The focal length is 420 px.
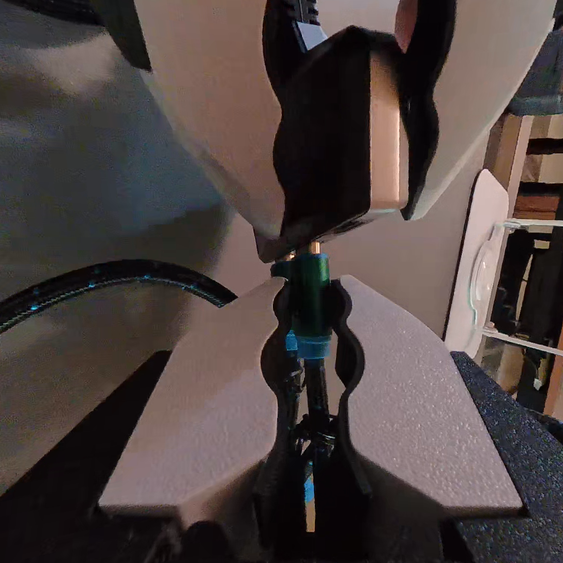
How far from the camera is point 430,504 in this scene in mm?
60

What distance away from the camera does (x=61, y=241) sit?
0.14 meters

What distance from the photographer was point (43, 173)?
13.1 cm

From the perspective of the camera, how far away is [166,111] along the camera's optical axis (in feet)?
0.29

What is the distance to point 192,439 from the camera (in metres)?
0.07

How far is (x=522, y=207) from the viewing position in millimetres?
2464

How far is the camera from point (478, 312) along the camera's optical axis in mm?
512

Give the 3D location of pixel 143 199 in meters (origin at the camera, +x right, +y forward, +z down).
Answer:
(-0.047, 0.155, -0.028)

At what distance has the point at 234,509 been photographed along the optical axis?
0.07m

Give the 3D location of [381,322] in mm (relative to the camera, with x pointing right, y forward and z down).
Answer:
(26, 102, 11)

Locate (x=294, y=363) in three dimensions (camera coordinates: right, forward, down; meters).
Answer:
(0.005, 0.139, 0.029)

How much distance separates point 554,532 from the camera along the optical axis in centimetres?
5.5
